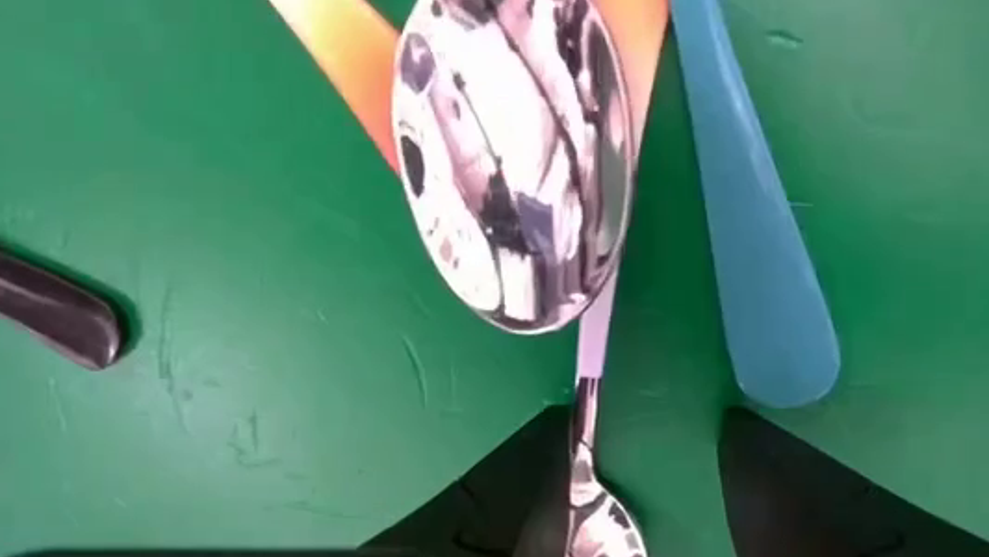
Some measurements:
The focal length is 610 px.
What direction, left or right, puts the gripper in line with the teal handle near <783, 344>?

Easy: right.

